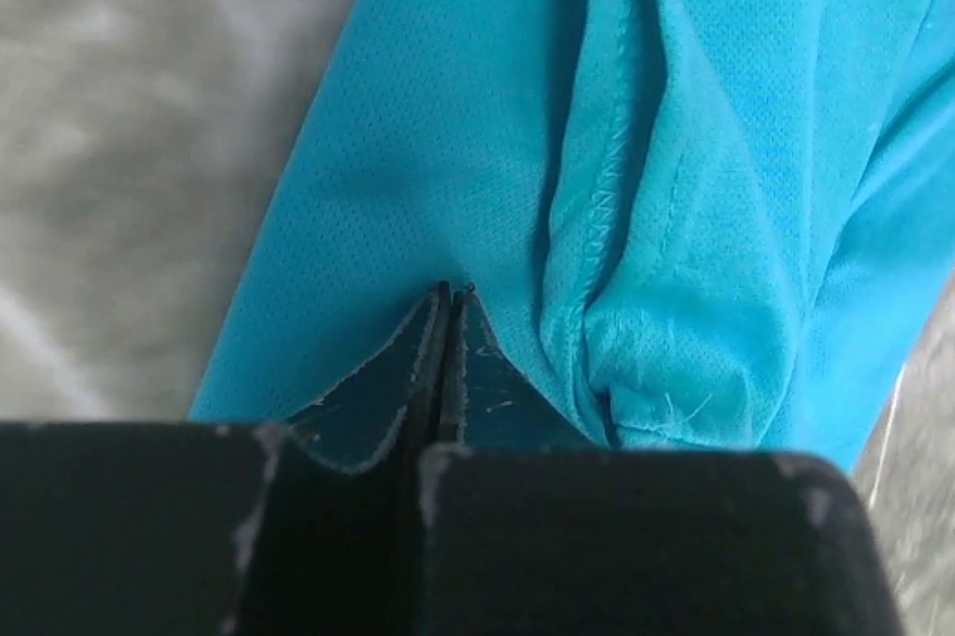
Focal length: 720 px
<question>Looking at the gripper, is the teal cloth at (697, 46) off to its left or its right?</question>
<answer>right</answer>
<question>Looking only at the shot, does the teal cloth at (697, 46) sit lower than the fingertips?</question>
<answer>no</answer>
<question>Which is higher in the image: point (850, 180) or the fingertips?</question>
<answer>point (850, 180)</answer>
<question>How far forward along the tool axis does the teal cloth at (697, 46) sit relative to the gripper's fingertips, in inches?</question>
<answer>about 2.0 inches</answer>
